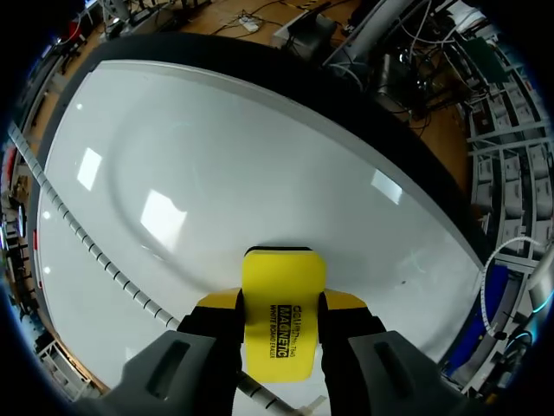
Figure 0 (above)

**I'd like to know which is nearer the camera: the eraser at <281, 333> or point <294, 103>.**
The eraser at <281, 333>.

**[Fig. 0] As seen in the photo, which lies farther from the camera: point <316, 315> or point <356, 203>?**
Point <356, 203>.

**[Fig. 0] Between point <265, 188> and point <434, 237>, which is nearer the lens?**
Point <265, 188>.

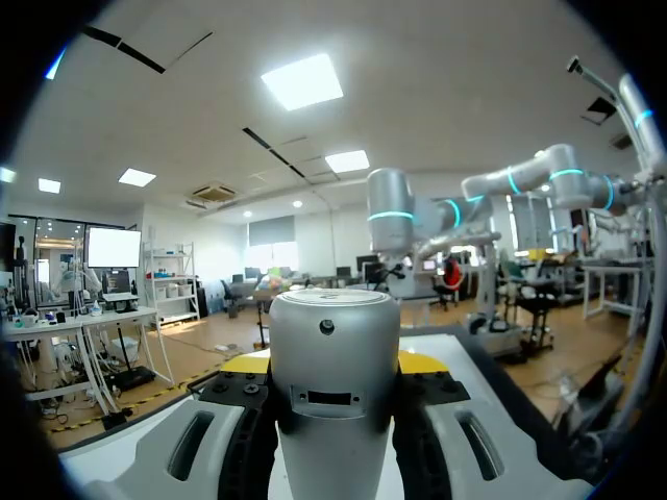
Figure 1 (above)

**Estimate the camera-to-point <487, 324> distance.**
176.0 cm.

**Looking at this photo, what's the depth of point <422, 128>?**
231.4 cm.

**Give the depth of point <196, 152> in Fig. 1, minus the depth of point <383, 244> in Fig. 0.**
210.6 cm.

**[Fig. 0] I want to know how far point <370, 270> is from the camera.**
14.4 cm.

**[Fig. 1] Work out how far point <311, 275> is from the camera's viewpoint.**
536.9 cm.

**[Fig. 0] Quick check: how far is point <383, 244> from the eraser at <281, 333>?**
11.5 cm.

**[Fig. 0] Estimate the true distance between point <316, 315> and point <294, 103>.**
15.5 cm.

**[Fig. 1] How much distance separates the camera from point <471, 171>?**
347.6 cm.

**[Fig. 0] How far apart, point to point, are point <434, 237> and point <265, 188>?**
19.8 cm.

